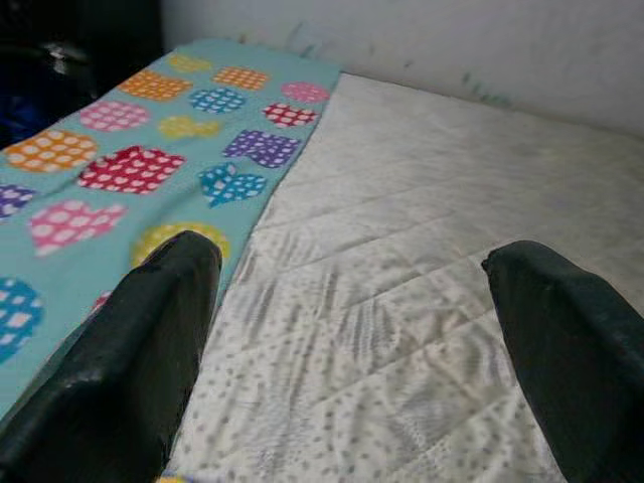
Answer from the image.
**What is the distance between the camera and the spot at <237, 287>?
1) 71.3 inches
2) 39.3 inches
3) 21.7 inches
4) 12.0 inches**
3

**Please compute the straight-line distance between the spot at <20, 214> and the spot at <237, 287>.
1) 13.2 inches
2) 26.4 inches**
1

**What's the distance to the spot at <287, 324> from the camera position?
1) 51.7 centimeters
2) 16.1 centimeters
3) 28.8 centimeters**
1

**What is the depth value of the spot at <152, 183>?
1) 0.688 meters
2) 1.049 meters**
1

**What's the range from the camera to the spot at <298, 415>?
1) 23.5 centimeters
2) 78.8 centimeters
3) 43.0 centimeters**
3

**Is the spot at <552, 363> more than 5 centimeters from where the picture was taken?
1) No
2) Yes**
2

